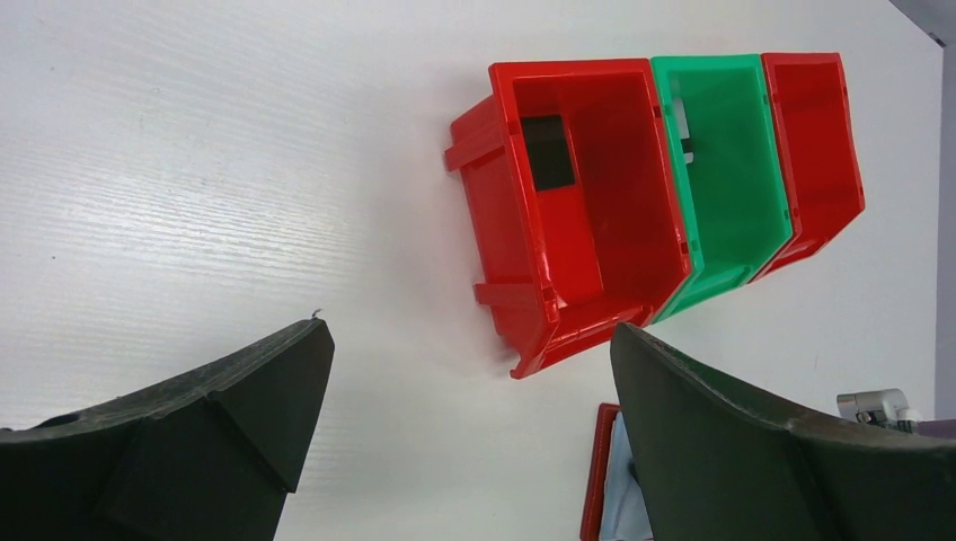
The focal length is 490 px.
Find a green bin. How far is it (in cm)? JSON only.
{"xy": [711, 87], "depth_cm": 37.8}
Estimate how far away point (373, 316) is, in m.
0.291
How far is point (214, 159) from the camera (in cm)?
25.3
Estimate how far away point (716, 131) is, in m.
0.396
